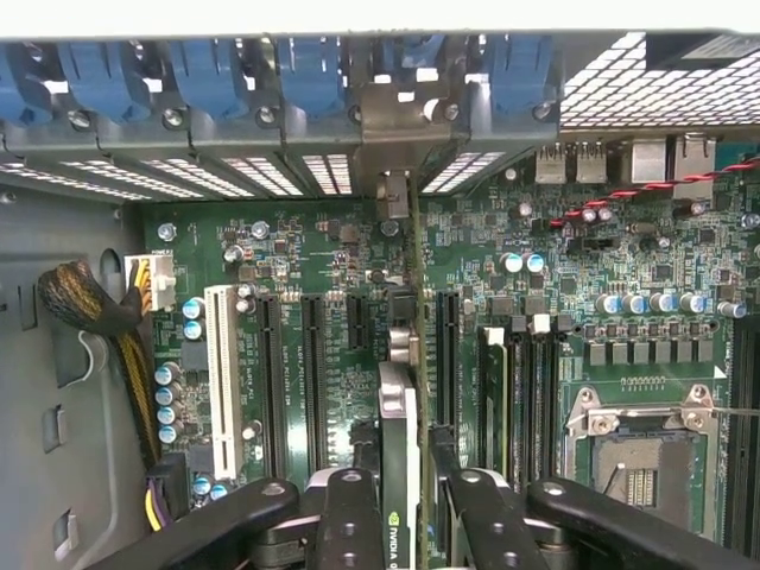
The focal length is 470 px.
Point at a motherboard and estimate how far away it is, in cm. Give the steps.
Location: (576, 337)
Edge pixels: (154, 342), (733, 358)
Apparent size = sqrt((733 - 154)^2 + (358 - 342)^2) = 579 px
Physical size: about 27.5 cm
Distance = focal length * physical size / apparent size = 470 * 27.5 / 579 = 22.3 cm
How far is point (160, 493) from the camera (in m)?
0.194
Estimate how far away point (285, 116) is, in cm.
10.2
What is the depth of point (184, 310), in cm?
20.6
